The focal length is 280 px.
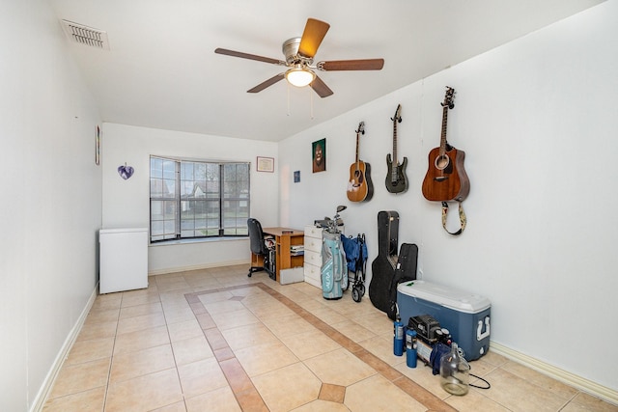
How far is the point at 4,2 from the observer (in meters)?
1.30

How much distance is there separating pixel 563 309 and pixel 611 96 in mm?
1471

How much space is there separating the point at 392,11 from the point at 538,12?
99 cm

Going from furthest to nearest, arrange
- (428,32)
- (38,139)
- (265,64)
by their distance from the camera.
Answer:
(265,64)
(428,32)
(38,139)

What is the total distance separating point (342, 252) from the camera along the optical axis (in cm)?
365

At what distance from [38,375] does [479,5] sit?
12.0 feet

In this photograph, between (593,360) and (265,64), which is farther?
(265,64)

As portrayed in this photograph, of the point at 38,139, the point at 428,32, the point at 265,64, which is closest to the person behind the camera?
the point at 38,139

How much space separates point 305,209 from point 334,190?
3.04 ft

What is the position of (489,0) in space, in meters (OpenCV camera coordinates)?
(1.15, -1.31, 1.78)

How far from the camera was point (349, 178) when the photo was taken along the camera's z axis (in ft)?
13.0

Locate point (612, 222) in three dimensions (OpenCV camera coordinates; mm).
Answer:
(1964, 106, 1804)

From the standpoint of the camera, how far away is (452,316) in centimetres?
226

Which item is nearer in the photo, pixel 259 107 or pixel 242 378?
pixel 242 378

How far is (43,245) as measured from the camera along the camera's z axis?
6.06 feet

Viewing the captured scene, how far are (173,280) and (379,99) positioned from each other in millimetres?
4162

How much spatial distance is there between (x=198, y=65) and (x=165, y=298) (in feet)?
9.55

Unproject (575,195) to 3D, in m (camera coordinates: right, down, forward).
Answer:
(1.87, -0.07, 1.96)

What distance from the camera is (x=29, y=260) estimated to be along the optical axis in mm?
1614

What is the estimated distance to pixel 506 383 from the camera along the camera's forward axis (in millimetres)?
1992

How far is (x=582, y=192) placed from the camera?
6.31 ft

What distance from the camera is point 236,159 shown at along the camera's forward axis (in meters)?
5.63

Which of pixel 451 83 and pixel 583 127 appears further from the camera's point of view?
pixel 451 83
